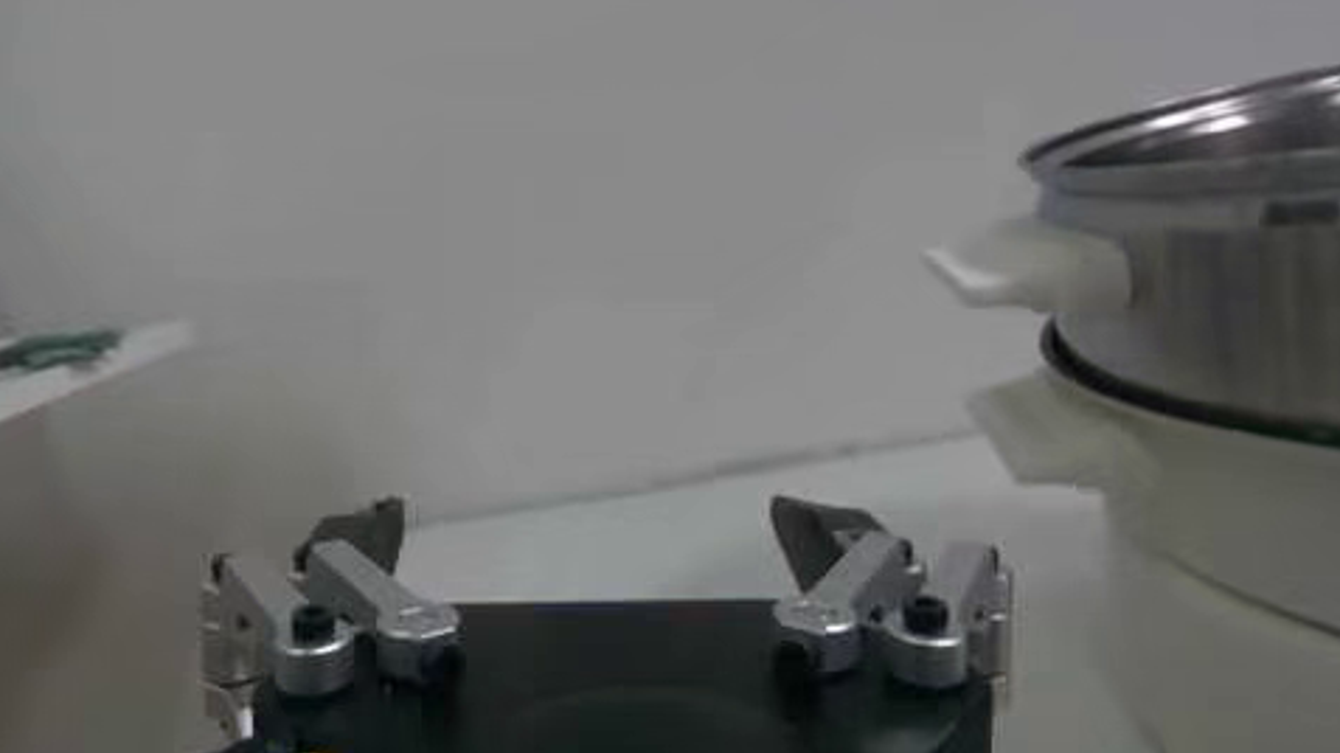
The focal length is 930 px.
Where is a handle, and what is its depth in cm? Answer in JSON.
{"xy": [1049, 268], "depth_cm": 27.8}
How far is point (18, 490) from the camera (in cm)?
81.5
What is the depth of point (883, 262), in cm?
65.4
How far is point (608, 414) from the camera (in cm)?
71.1
